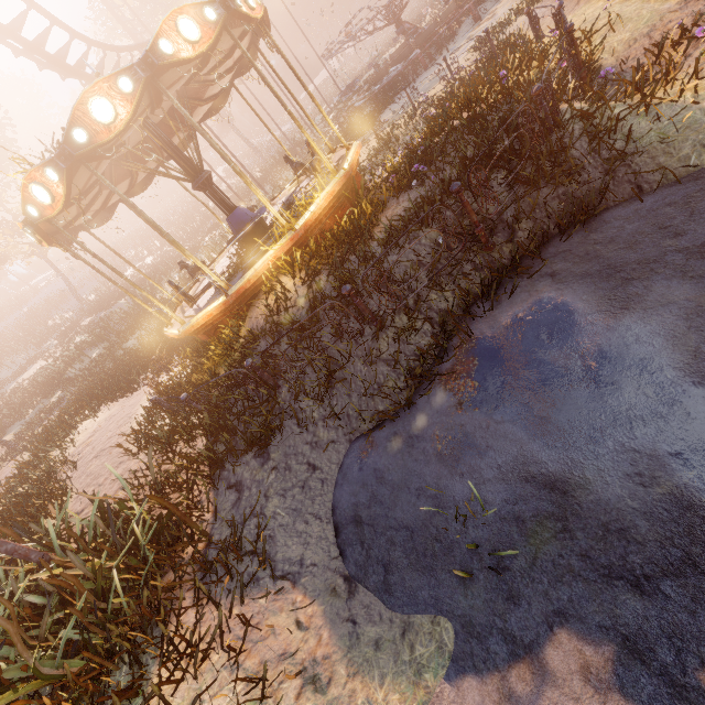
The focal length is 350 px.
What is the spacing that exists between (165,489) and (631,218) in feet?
25.0

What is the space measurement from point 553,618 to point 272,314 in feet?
18.7

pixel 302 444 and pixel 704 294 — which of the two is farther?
pixel 302 444

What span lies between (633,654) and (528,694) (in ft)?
2.38

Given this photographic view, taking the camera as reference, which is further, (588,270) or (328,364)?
(328,364)

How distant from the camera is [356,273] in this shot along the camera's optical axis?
5973mm

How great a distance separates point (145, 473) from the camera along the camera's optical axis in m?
6.75

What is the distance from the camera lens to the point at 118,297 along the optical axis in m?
30.0

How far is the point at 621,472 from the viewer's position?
278cm

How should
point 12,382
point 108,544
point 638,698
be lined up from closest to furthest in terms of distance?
point 638,698 < point 108,544 < point 12,382

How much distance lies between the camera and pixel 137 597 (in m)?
4.42

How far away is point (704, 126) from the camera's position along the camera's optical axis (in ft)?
13.7

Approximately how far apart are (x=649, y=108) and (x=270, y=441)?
689cm

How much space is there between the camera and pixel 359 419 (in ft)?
16.1

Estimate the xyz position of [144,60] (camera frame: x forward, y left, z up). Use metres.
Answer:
(5.77, 3.40, 4.79)

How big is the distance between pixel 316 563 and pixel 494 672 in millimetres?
2009

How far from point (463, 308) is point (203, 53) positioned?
21.1 ft

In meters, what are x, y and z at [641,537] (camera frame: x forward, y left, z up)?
(2.48, -2.03, -1.30)

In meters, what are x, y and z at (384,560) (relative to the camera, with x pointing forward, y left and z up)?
(3.58, -0.33, -2.11)

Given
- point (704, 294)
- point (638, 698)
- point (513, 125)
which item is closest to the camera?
point (638, 698)

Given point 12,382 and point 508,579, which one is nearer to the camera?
point 508,579

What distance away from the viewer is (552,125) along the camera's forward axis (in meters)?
5.20

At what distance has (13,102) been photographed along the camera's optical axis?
225 feet
